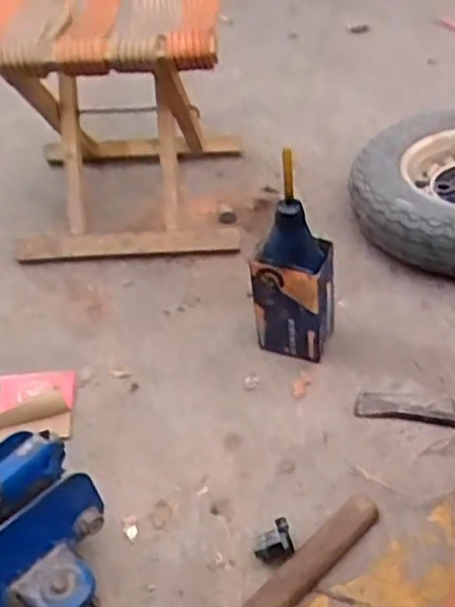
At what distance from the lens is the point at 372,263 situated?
0.910 m

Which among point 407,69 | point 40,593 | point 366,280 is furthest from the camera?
point 407,69

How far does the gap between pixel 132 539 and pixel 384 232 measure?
0.450 m

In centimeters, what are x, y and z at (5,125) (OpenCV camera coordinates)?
(-35.3, -28.2, 128.2)

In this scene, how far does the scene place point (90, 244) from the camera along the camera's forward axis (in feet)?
3.309

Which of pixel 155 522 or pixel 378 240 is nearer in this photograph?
pixel 155 522

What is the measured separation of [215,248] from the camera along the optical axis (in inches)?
38.54

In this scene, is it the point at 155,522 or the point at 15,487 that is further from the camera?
the point at 155,522

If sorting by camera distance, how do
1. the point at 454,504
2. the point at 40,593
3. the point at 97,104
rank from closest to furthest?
the point at 40,593, the point at 454,504, the point at 97,104

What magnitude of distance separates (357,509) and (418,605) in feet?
0.336

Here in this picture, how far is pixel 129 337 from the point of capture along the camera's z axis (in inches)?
35.56

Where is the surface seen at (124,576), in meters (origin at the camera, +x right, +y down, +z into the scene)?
(-0.094, 0.247, 0.675)

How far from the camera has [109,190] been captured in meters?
1.103

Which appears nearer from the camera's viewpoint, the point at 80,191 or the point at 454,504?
the point at 454,504

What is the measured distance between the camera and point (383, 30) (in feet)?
5.015

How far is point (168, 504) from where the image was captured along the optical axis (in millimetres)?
728

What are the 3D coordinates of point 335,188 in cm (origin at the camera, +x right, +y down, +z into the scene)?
(15.6, -16.3, 108.5)

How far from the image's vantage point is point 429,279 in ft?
2.936

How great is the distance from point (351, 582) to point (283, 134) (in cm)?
72.6

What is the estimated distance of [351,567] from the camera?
64.2 centimetres

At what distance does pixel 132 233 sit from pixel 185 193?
10.5 centimetres

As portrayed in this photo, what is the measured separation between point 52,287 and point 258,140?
0.377 meters

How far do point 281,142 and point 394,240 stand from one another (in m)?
0.342
